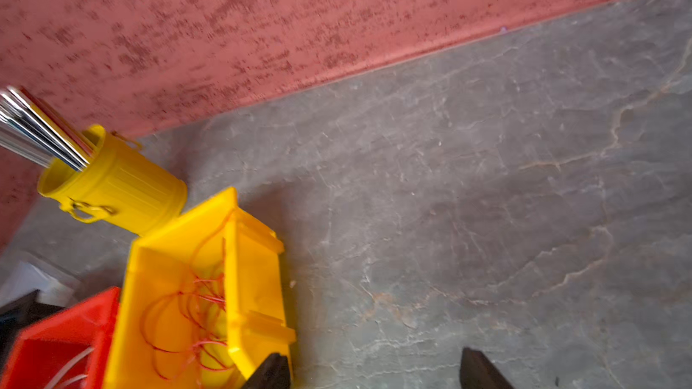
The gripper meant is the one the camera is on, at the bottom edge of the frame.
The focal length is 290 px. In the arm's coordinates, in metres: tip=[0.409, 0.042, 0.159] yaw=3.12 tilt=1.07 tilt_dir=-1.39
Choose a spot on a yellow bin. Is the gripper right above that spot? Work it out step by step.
Yellow bin: at (251, 266)
Spot straight below the gripper: (438, 387)
Gap right in the image ≈ -0.143 m
Gap up in the image ≈ 0.083 m
Image right, in the arm's axes = (cos(yaw), sin(yaw)) = (cos(3.12), sin(3.12)) = (-1.000, 0.022)
Image up, in the arm's axes = (-sin(yaw), cos(yaw)) = (-0.022, -1.000)
Move = gap right × image right + gap up × image up = -0.143 × (-1.000, 0.022) + 0.083 × (-0.022, -1.000) = (0.141, -0.086) m
New position = tip + move = (0.409, 0.042) + (0.141, -0.086) = (0.550, -0.044) m
Distance to move = √(0.141² + (-0.086)²) = 0.165 m
Lined up (within 0.02 m)? 0.165 ≥ 0.02, so no
